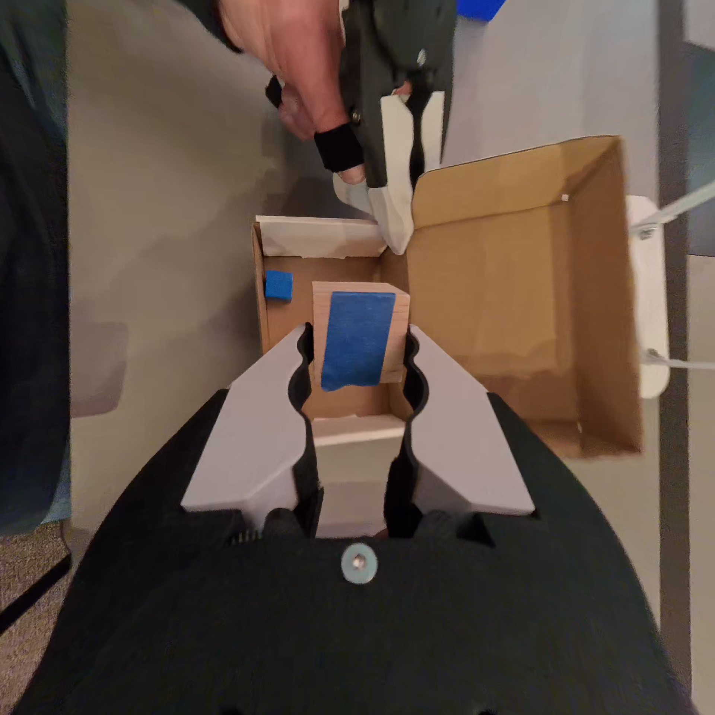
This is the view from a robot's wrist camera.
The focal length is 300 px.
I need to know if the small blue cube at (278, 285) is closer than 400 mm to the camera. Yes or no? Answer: Yes.
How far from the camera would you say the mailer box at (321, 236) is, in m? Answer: 0.224
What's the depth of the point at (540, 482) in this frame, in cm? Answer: 6.7
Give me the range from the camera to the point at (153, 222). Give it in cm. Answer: 23.3
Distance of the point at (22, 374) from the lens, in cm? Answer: 21.4
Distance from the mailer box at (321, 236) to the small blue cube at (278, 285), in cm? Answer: 4.9
